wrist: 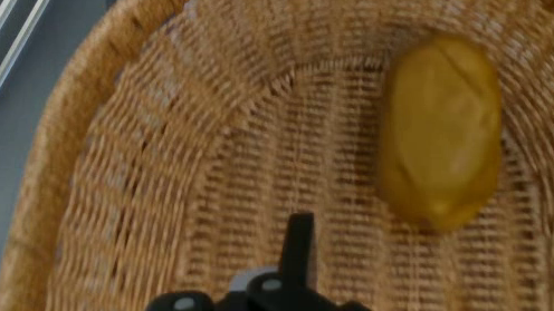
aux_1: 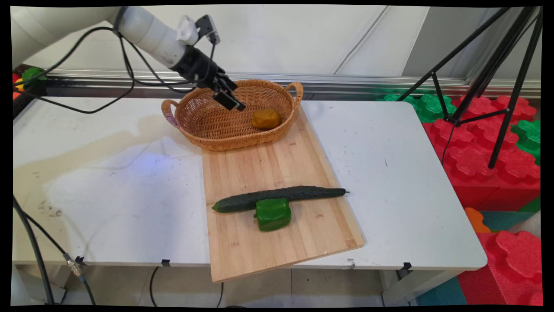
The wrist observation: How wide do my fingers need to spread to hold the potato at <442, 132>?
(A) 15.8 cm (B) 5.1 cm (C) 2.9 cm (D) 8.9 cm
(B)

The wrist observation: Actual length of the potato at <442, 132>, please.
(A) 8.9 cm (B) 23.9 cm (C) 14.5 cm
(A)

